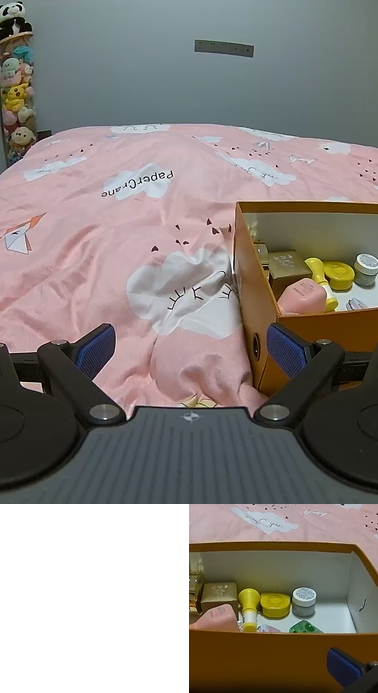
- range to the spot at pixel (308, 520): 853 mm
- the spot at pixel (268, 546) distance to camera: 360 mm
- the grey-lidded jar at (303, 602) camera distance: 366 mm
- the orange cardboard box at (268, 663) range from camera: 203 mm
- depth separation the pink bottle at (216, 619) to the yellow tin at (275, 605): 67 mm
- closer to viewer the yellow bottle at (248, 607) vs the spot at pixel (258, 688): the spot at pixel (258, 688)
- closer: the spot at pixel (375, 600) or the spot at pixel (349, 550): the spot at pixel (375, 600)
